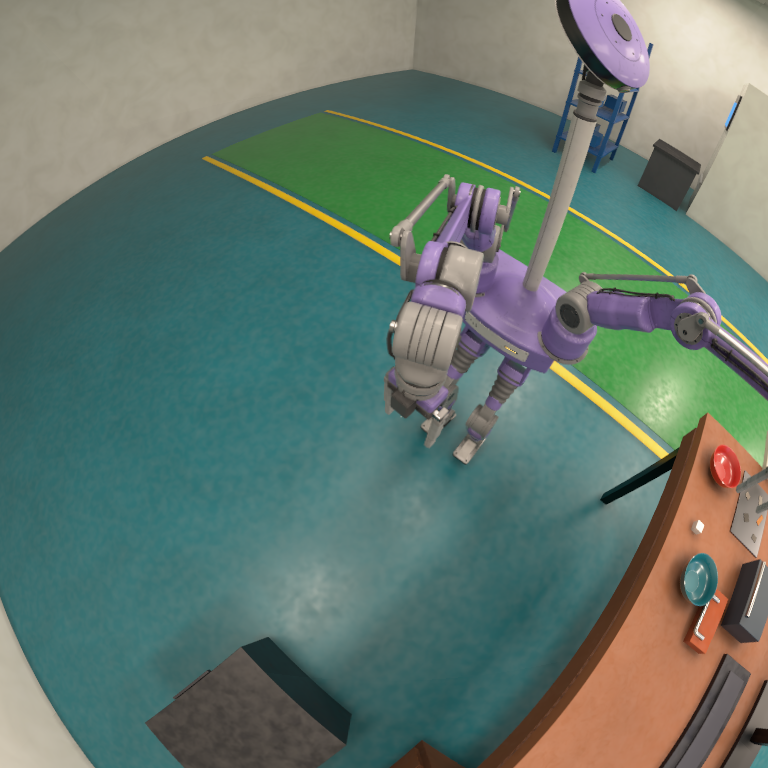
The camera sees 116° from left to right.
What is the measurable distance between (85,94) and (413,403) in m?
5.337

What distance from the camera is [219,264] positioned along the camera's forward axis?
2399 millimetres

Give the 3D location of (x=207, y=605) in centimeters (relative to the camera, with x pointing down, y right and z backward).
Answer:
(95.8, -76.4, -131.7)

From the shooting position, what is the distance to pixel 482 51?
15.570 ft

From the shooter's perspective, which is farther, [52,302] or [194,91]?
[194,91]

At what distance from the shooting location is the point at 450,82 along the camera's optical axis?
5358mm

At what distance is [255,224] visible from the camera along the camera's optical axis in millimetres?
2648

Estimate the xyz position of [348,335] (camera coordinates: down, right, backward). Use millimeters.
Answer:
(-270, -197, -2084)

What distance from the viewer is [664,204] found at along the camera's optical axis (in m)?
3.391

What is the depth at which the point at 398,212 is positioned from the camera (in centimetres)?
273.5

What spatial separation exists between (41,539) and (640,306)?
107.56 inches

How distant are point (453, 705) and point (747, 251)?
5450mm

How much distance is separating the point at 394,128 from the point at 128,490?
14.529 ft

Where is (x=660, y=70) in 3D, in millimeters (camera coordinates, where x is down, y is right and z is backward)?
(-4539, 4004, -3036)

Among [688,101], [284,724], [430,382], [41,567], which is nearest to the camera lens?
[430,382]

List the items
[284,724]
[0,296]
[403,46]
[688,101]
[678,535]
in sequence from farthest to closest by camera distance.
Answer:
[403,46] > [688,101] > [0,296] > [284,724] > [678,535]

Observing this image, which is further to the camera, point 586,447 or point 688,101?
point 688,101

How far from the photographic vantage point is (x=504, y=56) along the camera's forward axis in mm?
4580

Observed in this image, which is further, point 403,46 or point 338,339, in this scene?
point 403,46

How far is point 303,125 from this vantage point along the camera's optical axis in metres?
3.816

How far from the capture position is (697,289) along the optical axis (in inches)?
23.16

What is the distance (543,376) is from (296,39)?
6007 millimetres

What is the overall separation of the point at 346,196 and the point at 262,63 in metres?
3.661
